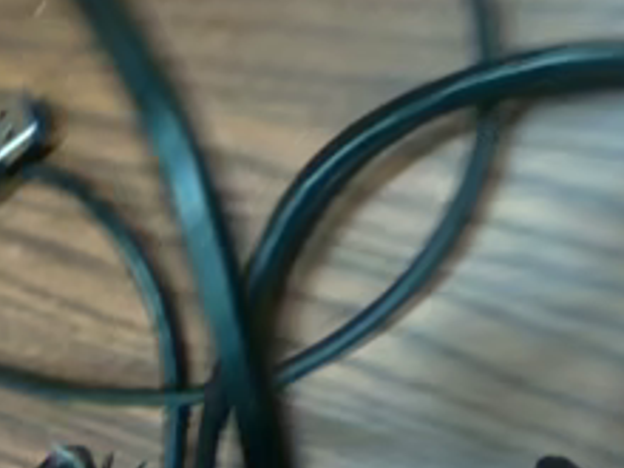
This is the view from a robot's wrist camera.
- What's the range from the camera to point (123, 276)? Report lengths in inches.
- Depth: 8.0in.
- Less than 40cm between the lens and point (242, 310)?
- Yes.
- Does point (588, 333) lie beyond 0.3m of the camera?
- No.
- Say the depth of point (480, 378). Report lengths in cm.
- Its depth is about 17.3cm.
